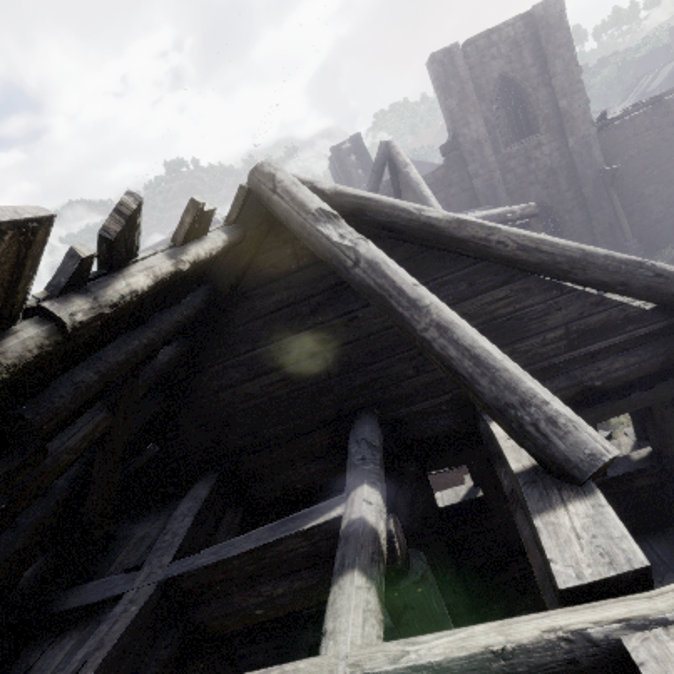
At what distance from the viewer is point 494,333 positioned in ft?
22.1

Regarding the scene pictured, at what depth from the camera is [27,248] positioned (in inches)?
96.4

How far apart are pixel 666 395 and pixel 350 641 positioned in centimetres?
567

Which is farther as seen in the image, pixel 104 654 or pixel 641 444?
pixel 641 444

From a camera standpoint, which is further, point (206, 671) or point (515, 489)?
point (206, 671)

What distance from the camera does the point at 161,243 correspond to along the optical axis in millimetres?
36336

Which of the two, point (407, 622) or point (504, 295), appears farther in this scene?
point (504, 295)

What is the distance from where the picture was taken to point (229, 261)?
6.61 m

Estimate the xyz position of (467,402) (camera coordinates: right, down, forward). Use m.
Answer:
(1.71, 0.88, 7.00)

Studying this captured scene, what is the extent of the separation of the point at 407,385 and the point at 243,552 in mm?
3184

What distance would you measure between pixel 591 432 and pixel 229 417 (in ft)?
15.7

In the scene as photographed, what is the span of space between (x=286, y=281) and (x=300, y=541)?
11.0ft

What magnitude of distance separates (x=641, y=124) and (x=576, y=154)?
11.0ft

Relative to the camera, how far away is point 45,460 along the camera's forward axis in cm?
387

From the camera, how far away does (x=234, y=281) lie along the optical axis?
6.75 meters

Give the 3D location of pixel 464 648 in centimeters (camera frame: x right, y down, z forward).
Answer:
(69, 168, 269)

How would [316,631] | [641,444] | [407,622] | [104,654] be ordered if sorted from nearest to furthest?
[104,654]
[407,622]
[316,631]
[641,444]

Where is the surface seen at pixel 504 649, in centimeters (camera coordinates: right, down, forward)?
(88, 164, 262)

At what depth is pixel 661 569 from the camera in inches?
258

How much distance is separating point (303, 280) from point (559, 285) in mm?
3069

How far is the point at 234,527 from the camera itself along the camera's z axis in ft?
22.0

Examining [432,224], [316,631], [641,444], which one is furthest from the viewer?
[641,444]

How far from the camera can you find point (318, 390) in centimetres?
710
